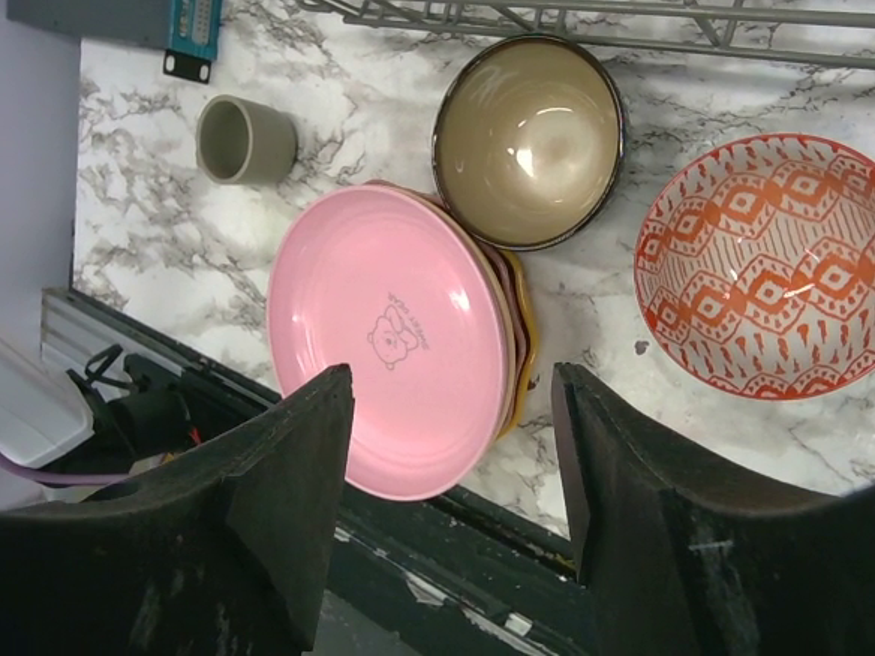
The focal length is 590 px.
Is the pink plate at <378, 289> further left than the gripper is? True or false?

True

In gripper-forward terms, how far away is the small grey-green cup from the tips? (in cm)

~31.3 cm

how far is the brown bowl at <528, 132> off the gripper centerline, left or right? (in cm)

3.7 cm right

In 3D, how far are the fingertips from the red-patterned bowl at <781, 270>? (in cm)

~22.2 cm

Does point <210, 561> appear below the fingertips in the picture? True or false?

True

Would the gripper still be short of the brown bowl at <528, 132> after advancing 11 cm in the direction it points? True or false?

True

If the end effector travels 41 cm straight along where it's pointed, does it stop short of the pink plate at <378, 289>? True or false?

False

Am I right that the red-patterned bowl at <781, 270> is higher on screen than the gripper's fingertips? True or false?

True

